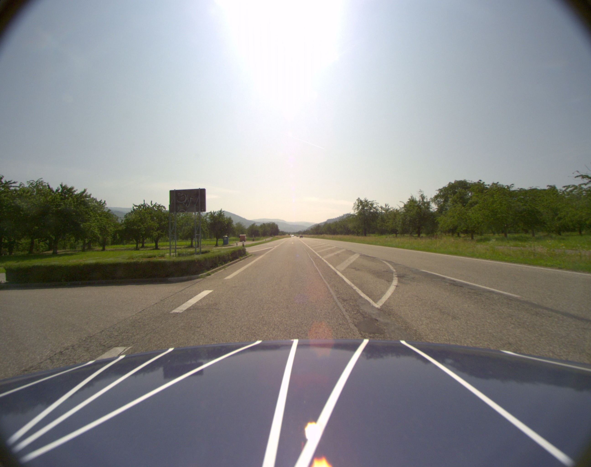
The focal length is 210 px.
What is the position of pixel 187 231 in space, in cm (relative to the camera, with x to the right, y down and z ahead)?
(-1986, -82, 3776)

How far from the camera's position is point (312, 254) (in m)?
17.1

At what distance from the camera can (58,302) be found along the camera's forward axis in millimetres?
5868

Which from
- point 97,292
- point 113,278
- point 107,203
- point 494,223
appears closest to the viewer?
point 97,292

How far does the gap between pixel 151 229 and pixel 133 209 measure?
5.80m

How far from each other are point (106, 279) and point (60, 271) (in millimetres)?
1736

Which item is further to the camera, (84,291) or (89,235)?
(89,235)

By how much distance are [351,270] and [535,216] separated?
94.2 feet

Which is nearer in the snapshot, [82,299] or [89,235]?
[82,299]

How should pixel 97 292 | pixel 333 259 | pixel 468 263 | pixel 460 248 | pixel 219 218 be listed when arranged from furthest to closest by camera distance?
pixel 219 218 > pixel 460 248 > pixel 333 259 > pixel 468 263 > pixel 97 292

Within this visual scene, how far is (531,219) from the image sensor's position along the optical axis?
74.2ft

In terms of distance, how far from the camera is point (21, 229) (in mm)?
21165

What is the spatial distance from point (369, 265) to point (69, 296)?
37.2 feet

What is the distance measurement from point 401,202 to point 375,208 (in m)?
19.0

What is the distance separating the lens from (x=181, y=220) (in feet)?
128

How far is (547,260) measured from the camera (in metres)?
8.95

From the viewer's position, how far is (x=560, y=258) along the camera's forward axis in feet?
29.2

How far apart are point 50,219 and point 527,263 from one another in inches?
1505

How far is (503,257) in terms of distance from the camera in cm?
1128

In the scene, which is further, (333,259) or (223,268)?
(333,259)

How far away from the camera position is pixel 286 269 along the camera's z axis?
10.1 m

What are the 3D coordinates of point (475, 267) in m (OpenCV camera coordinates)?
(7.56, 1.35, 8.77)

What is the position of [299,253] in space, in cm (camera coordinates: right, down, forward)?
(22, 154, 1802)
